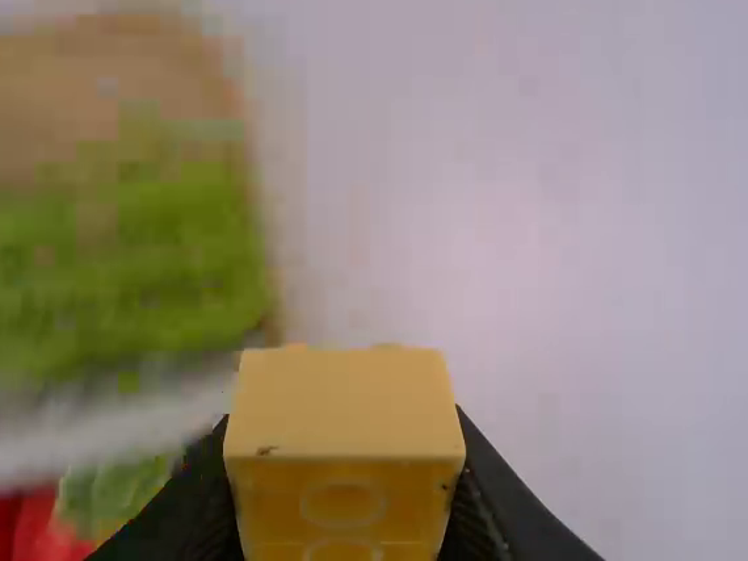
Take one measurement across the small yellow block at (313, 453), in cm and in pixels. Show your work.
Physical span ≈ 3.1 cm
Opposite edges: (225, 453), (465, 453)
Span in pixels = 465 − 225 = 240 px
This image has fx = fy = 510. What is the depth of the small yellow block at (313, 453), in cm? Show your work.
Depth = focal length × physical span / span in pixels = 510 × 3.1 / 240 = 6.6 cm
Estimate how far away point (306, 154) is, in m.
0.173
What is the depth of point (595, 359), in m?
0.179
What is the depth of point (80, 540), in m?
0.164
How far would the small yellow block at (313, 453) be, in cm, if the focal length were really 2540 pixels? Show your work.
Depth = focal length × physical span / span in pixels = 2540 × 3.1 / 240 = 32.8 cm
